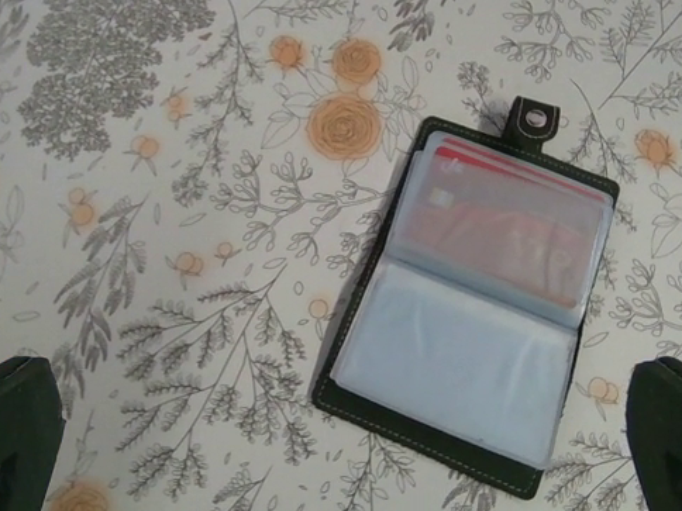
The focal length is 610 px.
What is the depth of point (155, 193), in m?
0.314
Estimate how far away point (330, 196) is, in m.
0.312
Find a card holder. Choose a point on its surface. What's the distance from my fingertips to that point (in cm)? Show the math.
Where the fingertips would meet: at (345, 393), depth ≈ 9.5 cm
Card holder: at (444, 372), depth ≈ 26.8 cm
Ahead = object depth - fingertip depth = 26.8 - 9.5 = 17.3 cm
Right of the fingertips ≈ 4.7 cm
Down from the fingertips ≈ 5.4 cm
Total distance = √(ahead² + right² + down²) = √(17.3² + 4.7² + 5.4²) = 18.7 cm
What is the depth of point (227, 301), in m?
0.294
